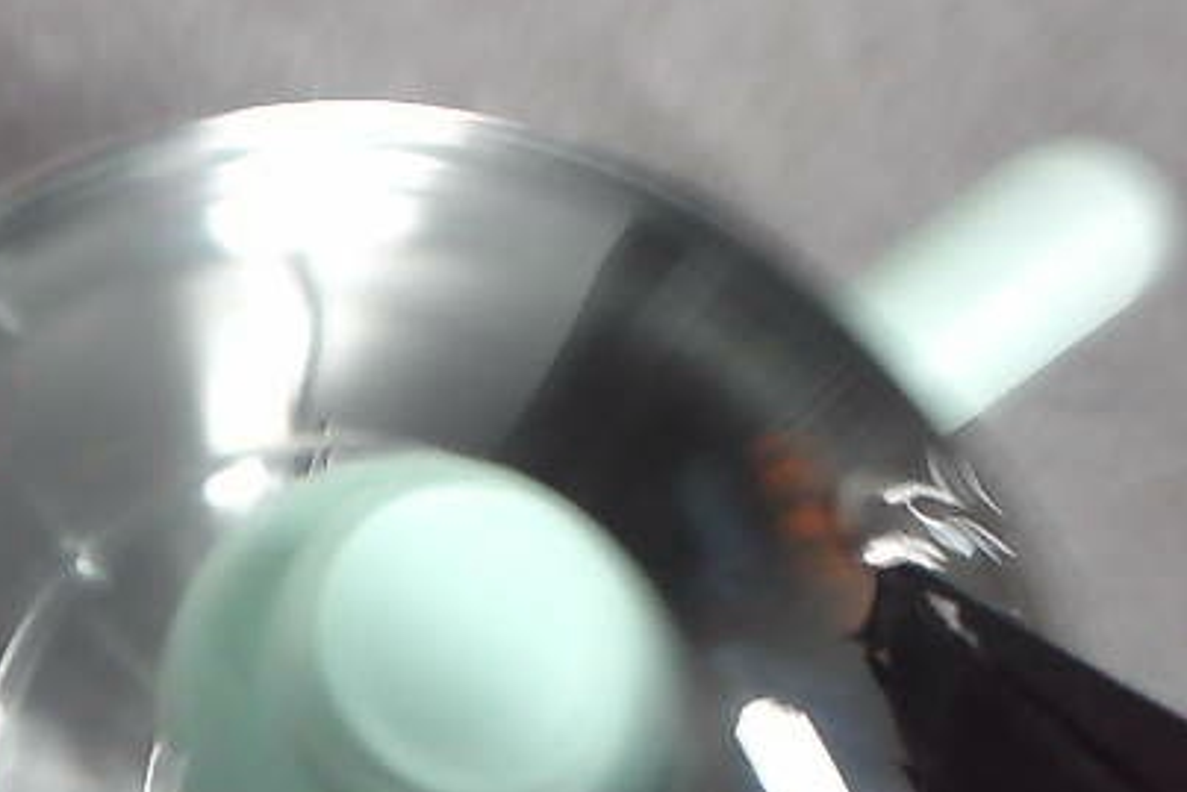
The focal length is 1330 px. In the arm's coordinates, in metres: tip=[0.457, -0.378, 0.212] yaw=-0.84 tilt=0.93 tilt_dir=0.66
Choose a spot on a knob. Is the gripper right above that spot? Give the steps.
Knob: pixel (422, 722)
Where the gripper would land: (421, 617)
Error right in the image ~ -0.001 m
Error up in the image ~ -0.014 m
Image right, in the arm's axes = (cos(yaw), sin(yaw)) = (cos(-0.84), sin(-0.84)) = (0.667, -0.745)
Image up, in the arm's axes = (-sin(yaw), cos(yaw)) = (0.745, 0.667)
Move = error right * image right + error up * image up = -0.001 * (0.667, -0.745) + (-0.014) * (0.745, 0.667) = (-0.011, -0.009) m
New position = tip + move = (0.457, -0.378) + (-0.011, -0.009) = (0.446, -0.387) m
Distance to move = sqrt((-0.011)**2 + (-0.009)**2) = 0.014 m
Lined up (within 0.02 m)? 0.014 < 0.02, so yes
